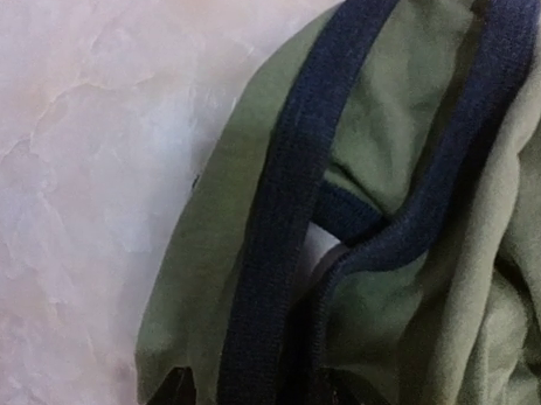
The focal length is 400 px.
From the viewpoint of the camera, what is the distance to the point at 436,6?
11.3cm

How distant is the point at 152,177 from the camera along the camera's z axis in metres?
0.13

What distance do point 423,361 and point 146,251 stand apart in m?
0.10

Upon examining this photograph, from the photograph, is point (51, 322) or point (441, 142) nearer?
point (441, 142)

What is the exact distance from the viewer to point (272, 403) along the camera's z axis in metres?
0.10

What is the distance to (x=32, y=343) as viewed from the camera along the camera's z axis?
13.9 centimetres

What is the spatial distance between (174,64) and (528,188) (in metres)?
0.12

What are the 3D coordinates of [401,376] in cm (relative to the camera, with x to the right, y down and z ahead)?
(3.9, 5.2, 10.7)

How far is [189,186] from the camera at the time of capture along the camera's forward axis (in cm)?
12.8

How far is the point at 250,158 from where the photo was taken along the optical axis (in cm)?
10.5

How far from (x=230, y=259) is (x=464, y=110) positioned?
78 mm

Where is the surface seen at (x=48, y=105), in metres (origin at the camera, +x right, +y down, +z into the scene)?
(-0.083, -0.036, 0.129)

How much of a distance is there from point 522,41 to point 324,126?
0.06 metres

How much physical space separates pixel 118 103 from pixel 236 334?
0.09 meters

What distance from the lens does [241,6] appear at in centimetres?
12.1

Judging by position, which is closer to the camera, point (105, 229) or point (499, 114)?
point (499, 114)

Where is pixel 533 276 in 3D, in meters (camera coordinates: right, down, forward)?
(0.078, 0.023, 0.099)

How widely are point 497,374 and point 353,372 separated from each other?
1.85 inches

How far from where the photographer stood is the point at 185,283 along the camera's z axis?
10.7cm

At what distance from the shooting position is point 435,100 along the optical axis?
11.3 centimetres

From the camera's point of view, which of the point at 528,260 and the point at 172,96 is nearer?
the point at 528,260
